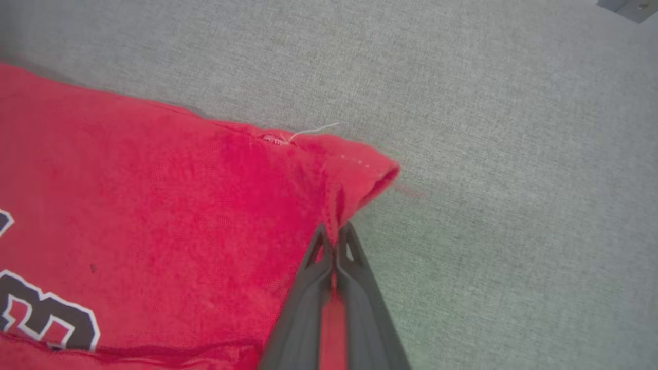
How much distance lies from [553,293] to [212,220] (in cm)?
20.4

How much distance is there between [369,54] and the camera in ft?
0.553

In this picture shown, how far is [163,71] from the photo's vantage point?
0.536 ft

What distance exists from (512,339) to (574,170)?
11.2 cm

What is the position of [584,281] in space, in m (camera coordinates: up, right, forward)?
(-0.059, 0.155, 0.148)

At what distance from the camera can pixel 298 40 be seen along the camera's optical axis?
0.169 m

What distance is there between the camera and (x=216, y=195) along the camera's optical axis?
145 millimetres

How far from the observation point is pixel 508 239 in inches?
5.91

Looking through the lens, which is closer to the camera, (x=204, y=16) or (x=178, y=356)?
(x=178, y=356)

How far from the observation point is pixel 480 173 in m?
0.156

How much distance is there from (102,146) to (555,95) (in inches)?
11.51

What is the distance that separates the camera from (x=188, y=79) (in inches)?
6.40

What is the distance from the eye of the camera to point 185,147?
0.146 meters

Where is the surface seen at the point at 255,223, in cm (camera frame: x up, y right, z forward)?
(-2.2, -4.1, 14.3)

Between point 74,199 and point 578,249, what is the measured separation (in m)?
0.305

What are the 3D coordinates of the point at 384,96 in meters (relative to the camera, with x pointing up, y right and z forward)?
(0.057, 0.036, 0.163)

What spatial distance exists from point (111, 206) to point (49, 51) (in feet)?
0.427

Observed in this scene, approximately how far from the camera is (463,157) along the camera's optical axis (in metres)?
0.158

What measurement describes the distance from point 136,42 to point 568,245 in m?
0.307
